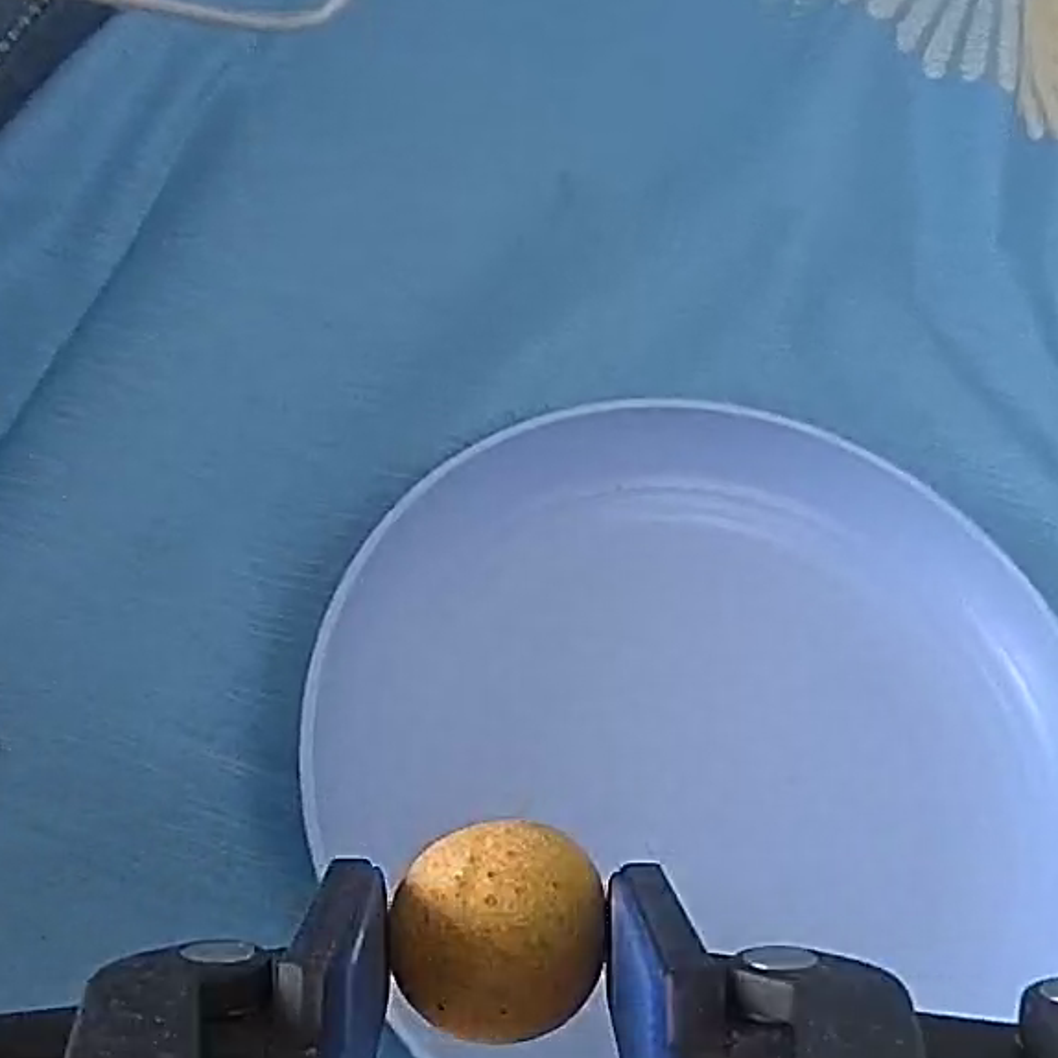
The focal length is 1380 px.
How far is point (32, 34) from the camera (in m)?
0.358
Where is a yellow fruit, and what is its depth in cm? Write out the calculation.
Position in the image: (496, 915)
Opposite edges: (498, 822), (498, 1042)
Size in pixels = 1042 - 822 = 220 px
Real size ≈ 2.2 cm
Distance from the camera = focal length · real size / size in pixels = 1380 · 2.2 / 220 = 13.8 cm
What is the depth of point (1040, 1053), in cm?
8.9
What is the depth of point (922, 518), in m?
0.340
